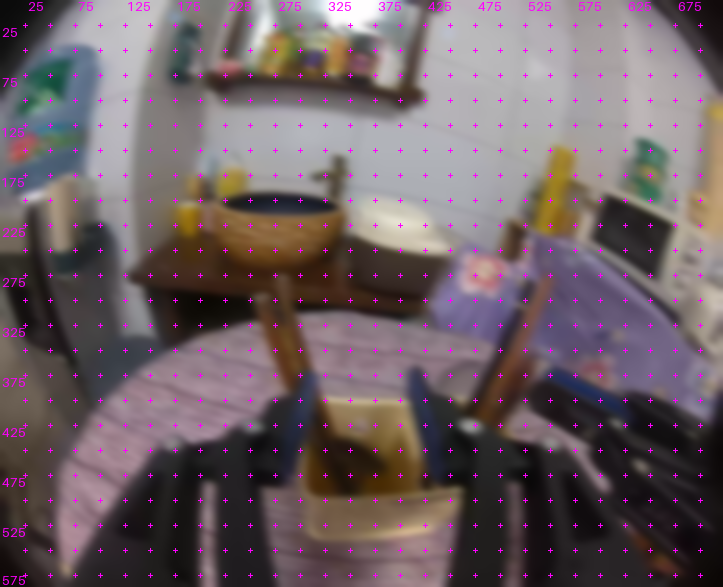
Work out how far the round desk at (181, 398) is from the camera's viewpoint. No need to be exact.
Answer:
0.29m
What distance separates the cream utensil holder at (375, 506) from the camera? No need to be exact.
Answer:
0.12m
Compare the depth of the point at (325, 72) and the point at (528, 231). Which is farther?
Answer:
the point at (528, 231)
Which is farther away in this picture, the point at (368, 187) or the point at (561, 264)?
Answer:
the point at (368, 187)
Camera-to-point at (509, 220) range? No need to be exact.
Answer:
1.04m
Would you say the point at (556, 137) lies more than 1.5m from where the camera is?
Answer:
no
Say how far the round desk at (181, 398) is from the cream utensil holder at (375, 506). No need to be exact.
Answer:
0.30m
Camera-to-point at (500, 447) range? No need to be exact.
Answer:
0.06m
